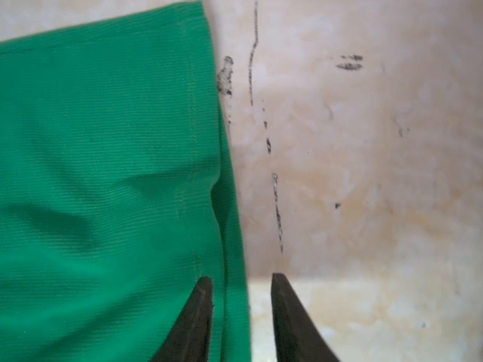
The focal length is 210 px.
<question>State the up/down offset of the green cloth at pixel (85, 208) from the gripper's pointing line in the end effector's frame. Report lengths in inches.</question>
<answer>Moving 0.7 inches up aligns it.</answer>
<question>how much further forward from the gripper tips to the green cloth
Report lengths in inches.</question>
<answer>1.4 inches from the fingertips.</answer>
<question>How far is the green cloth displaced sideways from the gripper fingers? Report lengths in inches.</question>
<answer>3.3 inches to the left, approximately.</answer>
